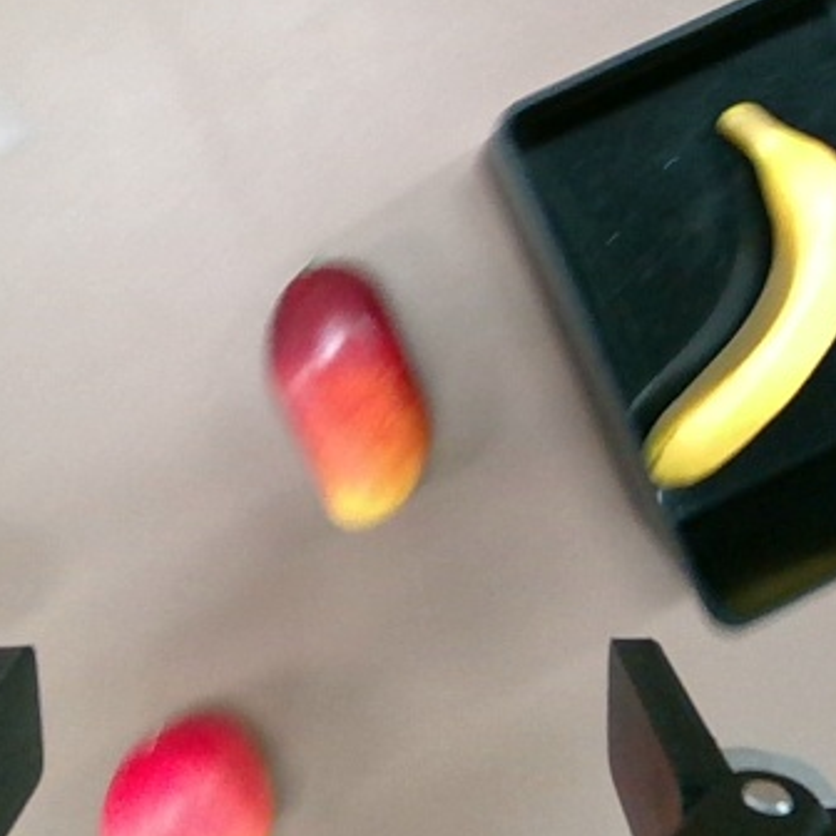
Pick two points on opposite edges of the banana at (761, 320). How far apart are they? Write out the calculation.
Real size ≈ 16.0 cm
Opposite edges: (730, 458), (804, 135)
Size in pixels = √((804 − 730)² + (458 − 135)²) = 331 px
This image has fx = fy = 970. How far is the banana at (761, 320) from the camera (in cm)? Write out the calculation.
Depth = focal length × real size / size in pixels = 970 × 16.0 / 331 = 46.9 cm
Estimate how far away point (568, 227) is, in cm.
48.4
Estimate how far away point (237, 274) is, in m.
0.467
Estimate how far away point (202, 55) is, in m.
0.456
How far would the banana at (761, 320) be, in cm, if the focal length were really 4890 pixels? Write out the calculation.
Depth = focal length × real size / size in pixels = 4890 × 16.0 / 331 = 236.4 cm
